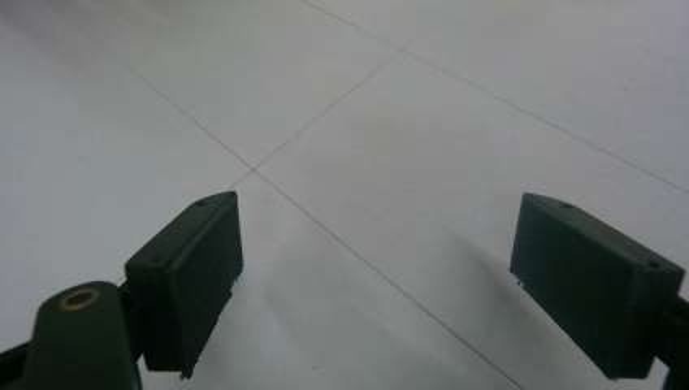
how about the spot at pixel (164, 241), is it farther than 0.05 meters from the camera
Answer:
Yes.
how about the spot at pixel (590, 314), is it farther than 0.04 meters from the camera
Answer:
Yes.
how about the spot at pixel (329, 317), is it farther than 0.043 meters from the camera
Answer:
Yes.
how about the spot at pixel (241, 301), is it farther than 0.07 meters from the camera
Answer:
Yes.
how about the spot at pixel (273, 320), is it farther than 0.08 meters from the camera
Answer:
Yes.
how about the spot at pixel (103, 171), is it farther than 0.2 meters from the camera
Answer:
No.
